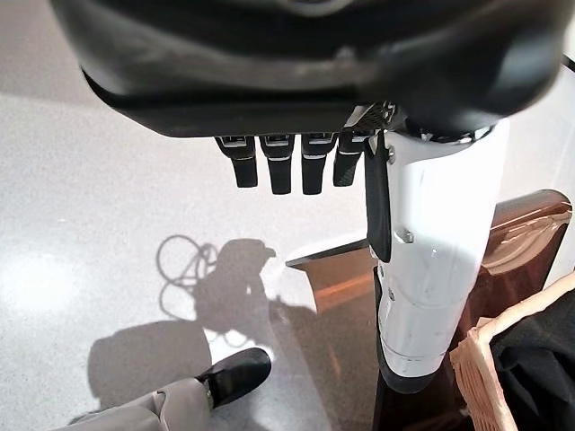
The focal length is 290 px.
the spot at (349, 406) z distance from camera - 21 inches
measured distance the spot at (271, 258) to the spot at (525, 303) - 18 inches
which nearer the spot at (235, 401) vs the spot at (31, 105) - the spot at (235, 401)
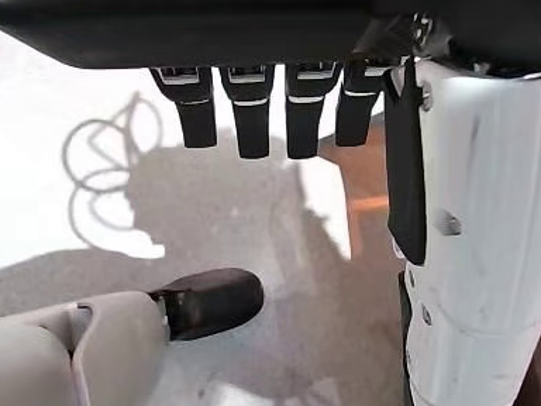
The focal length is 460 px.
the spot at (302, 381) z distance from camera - 20 inches
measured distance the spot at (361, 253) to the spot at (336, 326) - 4 inches
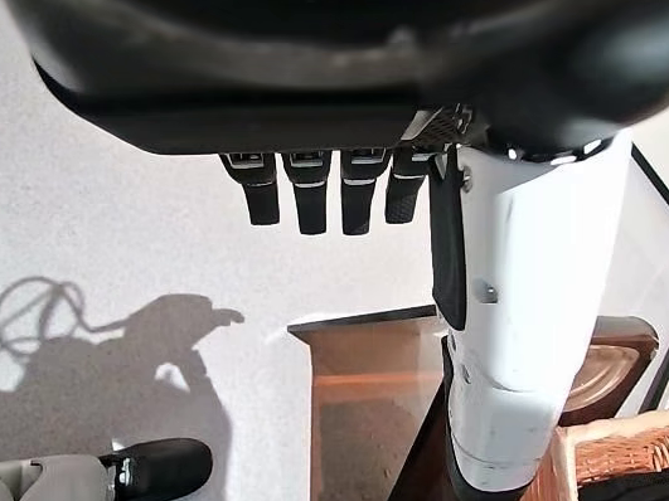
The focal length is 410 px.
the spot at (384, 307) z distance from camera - 28 inches
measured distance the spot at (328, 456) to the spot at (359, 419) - 3 inches
